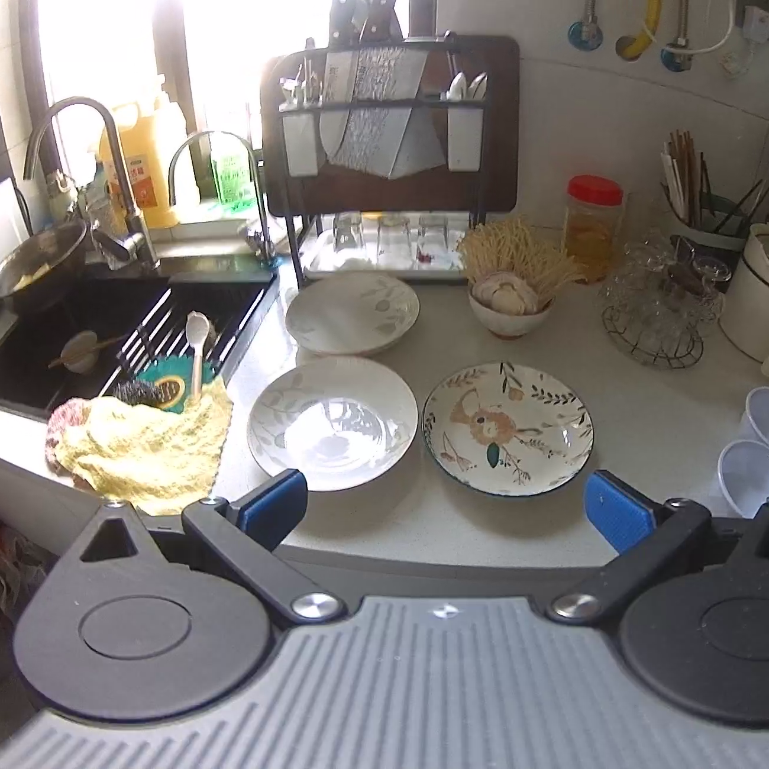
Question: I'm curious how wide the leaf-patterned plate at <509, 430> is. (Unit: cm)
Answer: 18.4

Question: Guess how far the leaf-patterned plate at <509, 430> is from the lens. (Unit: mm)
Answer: 484

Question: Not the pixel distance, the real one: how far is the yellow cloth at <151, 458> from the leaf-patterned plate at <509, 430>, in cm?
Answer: 42.1

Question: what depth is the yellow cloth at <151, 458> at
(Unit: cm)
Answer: 42.9

